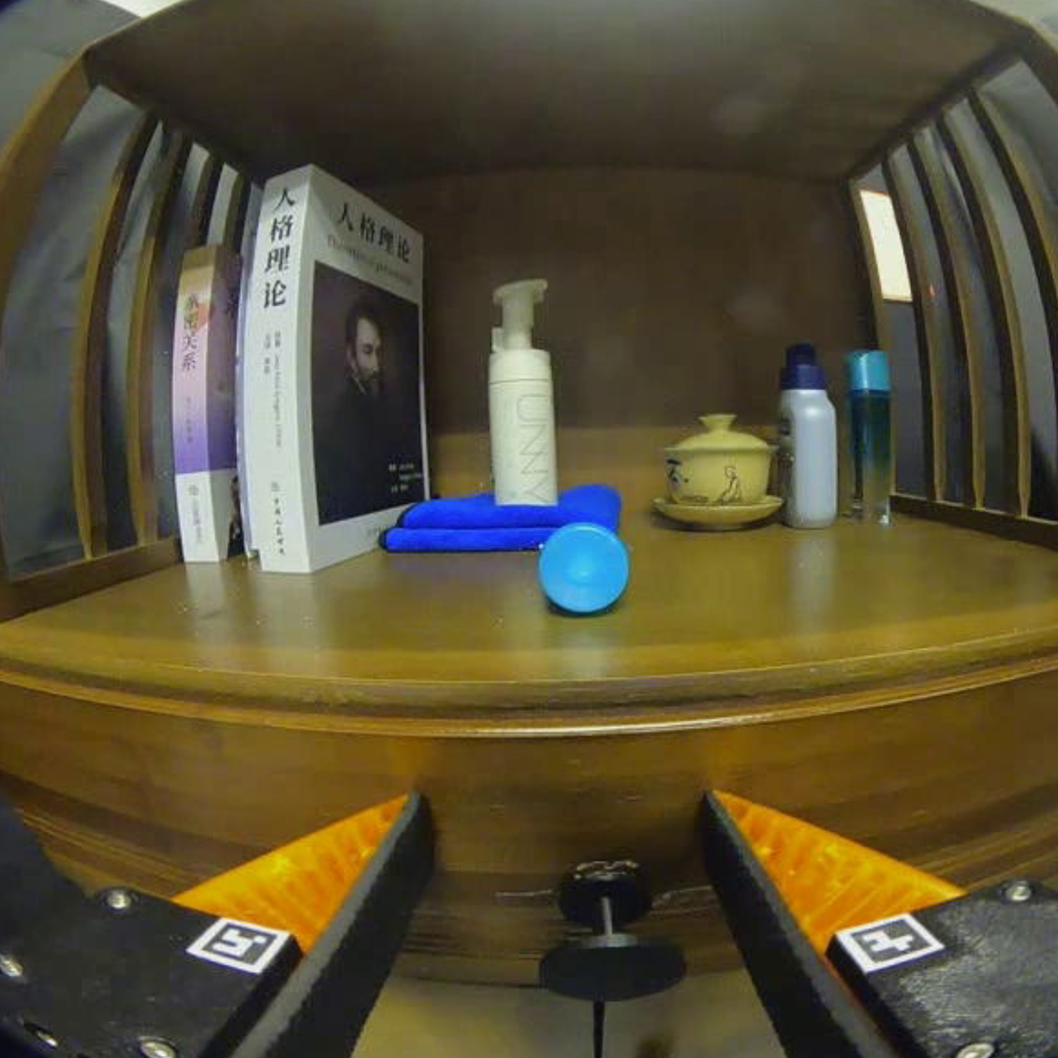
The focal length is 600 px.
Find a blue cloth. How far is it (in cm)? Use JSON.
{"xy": [498, 519], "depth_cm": 34.4}
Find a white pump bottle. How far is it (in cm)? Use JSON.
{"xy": [519, 399], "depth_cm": 37.0}
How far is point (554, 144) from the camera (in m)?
0.38
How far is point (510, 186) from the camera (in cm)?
42.9
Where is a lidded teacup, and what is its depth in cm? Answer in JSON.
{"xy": [720, 468], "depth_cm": 35.7}
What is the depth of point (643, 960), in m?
0.10
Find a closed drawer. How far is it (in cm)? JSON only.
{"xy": [583, 782], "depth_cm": 13.9}
